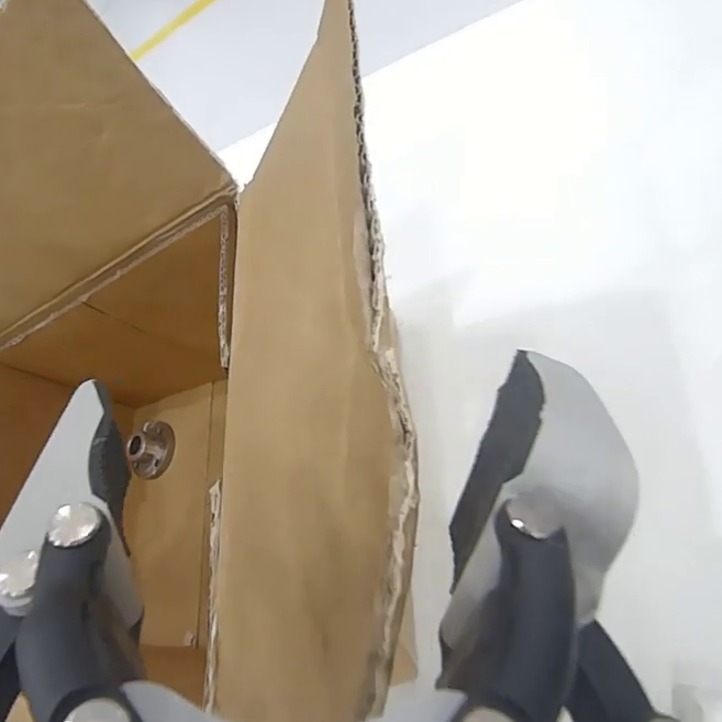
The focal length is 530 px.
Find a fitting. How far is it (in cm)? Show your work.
Pixel: (150, 448)
Edge pixels: (151, 421), (151, 479)
Apparent size = 479 − 421 = 58 px
True size ≈ 5.5 cm
Depth = focal length × true size / apparent size = 530 × 5.5 / 58 = 50.3 cm
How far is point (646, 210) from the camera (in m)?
0.284
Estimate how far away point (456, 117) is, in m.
0.388
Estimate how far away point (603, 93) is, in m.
0.318
